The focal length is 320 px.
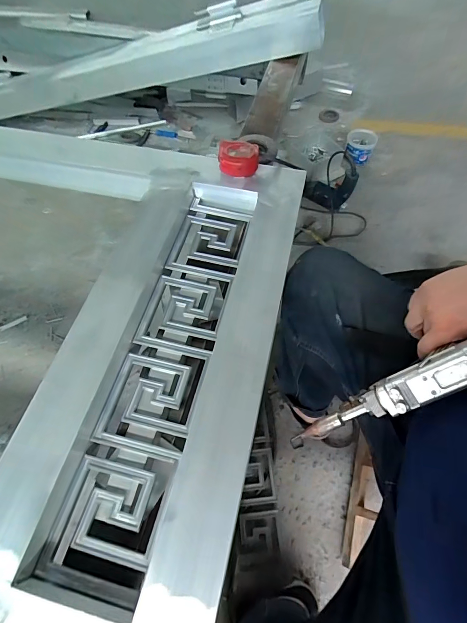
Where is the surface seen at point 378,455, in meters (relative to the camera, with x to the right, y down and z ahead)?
(0.194, 0.192, 0.435)

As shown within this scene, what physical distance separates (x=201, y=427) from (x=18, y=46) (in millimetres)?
1649

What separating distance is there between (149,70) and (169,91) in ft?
1.738

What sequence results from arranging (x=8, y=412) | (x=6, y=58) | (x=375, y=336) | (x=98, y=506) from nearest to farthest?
(x=98, y=506), (x=375, y=336), (x=8, y=412), (x=6, y=58)

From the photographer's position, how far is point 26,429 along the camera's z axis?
372 millimetres

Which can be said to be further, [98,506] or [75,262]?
[75,262]

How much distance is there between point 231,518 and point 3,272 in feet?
3.689

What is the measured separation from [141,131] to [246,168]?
114.3 cm

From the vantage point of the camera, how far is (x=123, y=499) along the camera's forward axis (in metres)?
0.372

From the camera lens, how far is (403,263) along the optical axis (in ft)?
3.483

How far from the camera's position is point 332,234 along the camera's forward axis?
1.148 meters

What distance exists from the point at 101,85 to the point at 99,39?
0.165 m

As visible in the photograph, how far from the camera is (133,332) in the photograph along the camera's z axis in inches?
18.15

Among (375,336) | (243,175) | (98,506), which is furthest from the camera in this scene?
(243,175)

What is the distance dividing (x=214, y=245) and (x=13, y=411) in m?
0.762

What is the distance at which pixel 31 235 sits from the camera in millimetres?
1182

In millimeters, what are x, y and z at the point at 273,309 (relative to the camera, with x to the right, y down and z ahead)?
(56, -3, 444)

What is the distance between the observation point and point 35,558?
0.350m

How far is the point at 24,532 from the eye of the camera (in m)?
0.338

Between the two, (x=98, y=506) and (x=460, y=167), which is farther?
(x=460, y=167)

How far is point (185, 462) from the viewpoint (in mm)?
376

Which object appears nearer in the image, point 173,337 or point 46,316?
point 173,337

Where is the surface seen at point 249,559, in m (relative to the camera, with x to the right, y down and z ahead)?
(0.035, 0.528, 0.714)
